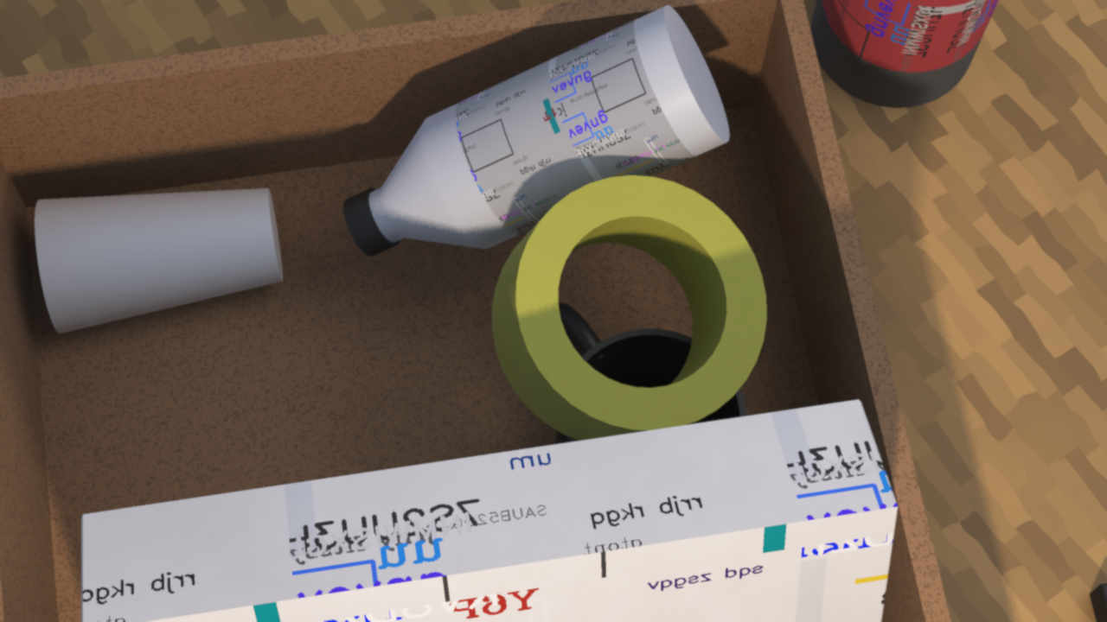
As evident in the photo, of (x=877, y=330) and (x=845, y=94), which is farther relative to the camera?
(x=845, y=94)

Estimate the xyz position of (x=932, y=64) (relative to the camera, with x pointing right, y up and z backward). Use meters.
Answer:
(0.192, 0.125, -1.026)

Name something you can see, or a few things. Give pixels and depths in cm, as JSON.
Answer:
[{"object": "cup", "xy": [151, 251], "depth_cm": 96.5}]

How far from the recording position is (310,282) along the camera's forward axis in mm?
1024

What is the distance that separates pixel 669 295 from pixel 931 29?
18.4cm

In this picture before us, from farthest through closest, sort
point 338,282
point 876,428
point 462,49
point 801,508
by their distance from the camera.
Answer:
1. point 338,282
2. point 462,49
3. point 876,428
4. point 801,508

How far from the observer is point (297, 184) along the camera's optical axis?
3.423 feet

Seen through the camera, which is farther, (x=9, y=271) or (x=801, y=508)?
(x=9, y=271)

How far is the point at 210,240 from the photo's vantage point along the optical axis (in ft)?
3.180

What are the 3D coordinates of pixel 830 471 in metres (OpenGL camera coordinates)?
(0.105, -0.061, -0.768)

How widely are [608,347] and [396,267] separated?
0.145 metres

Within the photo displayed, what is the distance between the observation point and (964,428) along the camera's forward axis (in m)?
1.005

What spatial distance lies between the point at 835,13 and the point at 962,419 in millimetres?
214

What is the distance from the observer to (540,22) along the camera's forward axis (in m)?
0.947

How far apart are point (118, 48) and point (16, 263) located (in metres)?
0.148

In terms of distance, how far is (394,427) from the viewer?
99.7cm

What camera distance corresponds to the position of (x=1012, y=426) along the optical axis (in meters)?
1.006

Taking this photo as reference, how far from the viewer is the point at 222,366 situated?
100.7 centimetres
